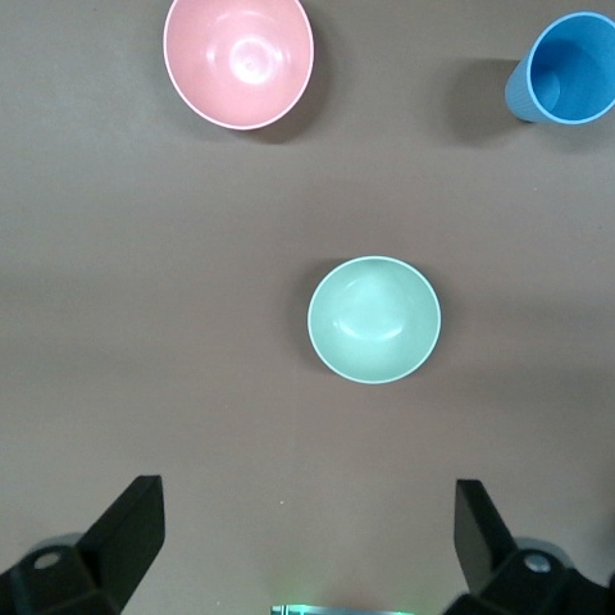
Are you pointing at the green bowl at pixel column 373, row 320 closely enough that the miss is under 0.98 inches? Reply YES or NO.

NO

The gripper tips — how far from the pink bowl at pixel column 238, row 57 in inches?

17.7 inches

what's the forward distance to the green bowl at pixel column 373, row 320 from the fingertips along the gripper's axis
Use inches.

15.5 inches

